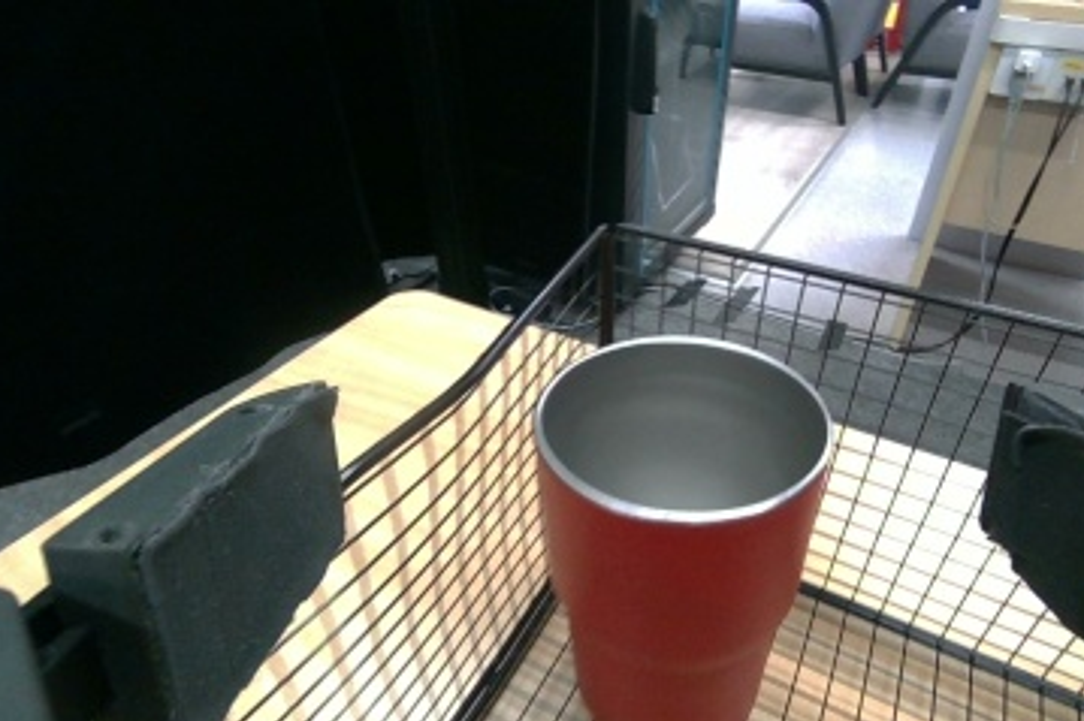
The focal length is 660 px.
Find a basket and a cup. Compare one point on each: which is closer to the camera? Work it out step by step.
Basket: pixel (919, 641), depth ≈ 27.9 cm
Cup: pixel (683, 429), depth ≈ 22.7 cm
Depths: 22.7 < 27.9
Closer: cup
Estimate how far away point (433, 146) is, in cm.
131.2
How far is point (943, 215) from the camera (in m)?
1.340
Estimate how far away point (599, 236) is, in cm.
23.2
